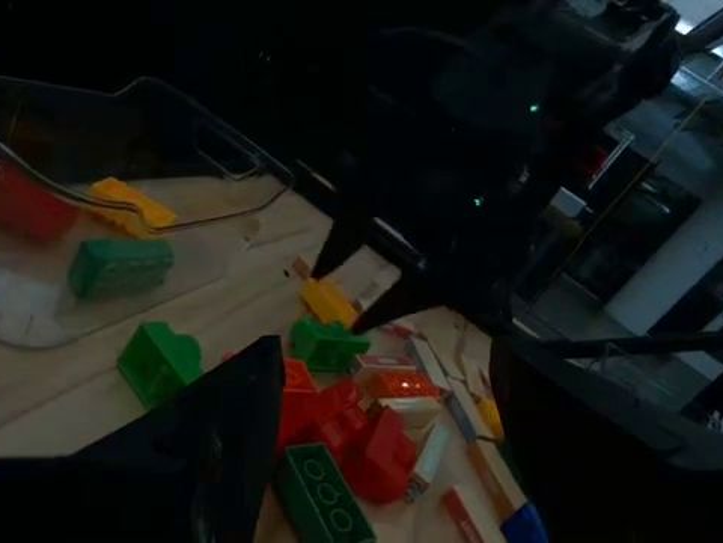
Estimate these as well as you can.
Query: how far away is the surface at [61, 334] from the camera in this shot
(in cm) Leave out the unit.
Result: 29.3
Query: Tell me how far into the scene the surface at [71, 103] sits, measured from the camera. (in cm) Leave out the unit.
Result: 38.8
Query: Is the surface at [488, 412] less than 22 cm from the camera? (yes/no)
Result: No
Query: Tell me how far into the scene the surface at [639, 269] sits, measured from the camera. (in cm) Leave out the unit.
Result: 436.6
Query: Which one is more distant from the lens: the surface at [392, 326] or the surface at [383, 429]?
Result: surface at [392, 326]
Query: Please report the distance between the lens and the surface at [38, 376]. (in cm) Leave out the unit.
Result: 26.2
Query: how far is it the surface at [38, 376] to the surface at [61, 334]
(in cm) Leave out the unit.
Result: 3.7
